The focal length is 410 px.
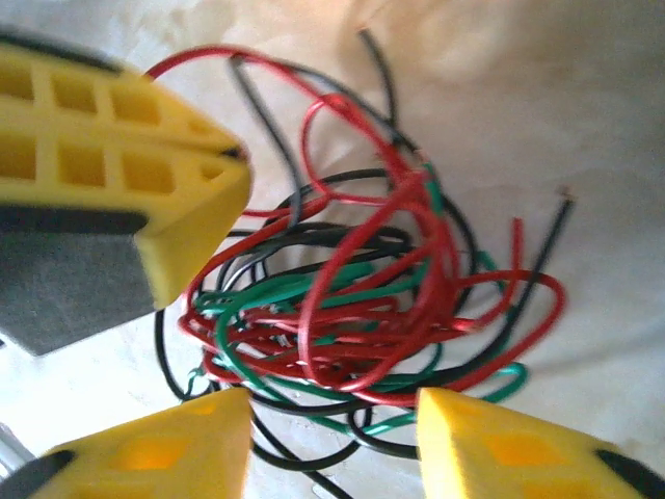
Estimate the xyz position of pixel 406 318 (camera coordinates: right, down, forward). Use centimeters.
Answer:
(2.2, 1.9, 11.9)

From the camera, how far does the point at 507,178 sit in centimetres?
13.8

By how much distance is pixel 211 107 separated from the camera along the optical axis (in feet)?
0.618

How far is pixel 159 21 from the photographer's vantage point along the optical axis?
198 mm

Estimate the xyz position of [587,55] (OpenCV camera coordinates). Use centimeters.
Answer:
(8.0, -6.2, 12.6)

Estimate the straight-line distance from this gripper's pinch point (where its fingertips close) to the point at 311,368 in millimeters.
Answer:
19

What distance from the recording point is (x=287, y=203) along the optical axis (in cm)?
17.3

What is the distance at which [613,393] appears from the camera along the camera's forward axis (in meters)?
0.129

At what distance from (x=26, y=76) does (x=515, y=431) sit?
4.55 inches

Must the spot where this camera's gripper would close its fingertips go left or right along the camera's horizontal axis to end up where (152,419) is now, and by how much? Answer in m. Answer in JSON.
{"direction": "left", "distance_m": 0.033}

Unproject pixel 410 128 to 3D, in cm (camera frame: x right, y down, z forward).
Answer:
(2.9, -4.6, 15.1)

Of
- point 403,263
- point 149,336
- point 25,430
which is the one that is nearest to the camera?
point 403,263

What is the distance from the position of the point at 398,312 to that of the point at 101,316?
0.264 feet

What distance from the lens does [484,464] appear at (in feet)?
0.199

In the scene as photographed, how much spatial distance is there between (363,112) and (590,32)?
0.076m

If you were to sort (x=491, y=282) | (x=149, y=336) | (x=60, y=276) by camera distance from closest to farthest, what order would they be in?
(x=60, y=276) → (x=491, y=282) → (x=149, y=336)

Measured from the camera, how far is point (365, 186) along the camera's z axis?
160 millimetres

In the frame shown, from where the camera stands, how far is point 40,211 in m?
0.066

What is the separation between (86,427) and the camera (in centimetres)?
24.2

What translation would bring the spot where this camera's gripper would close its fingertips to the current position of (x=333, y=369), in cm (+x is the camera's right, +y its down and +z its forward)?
(-0.1, -0.2, 2.6)

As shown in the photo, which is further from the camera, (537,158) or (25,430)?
(25,430)

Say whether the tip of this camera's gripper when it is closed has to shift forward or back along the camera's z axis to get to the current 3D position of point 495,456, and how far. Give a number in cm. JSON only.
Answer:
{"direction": "back", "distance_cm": 2.9}

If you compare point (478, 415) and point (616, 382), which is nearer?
point (478, 415)

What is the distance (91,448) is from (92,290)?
3.1cm

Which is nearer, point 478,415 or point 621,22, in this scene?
point 478,415

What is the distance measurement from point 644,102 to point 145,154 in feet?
0.459
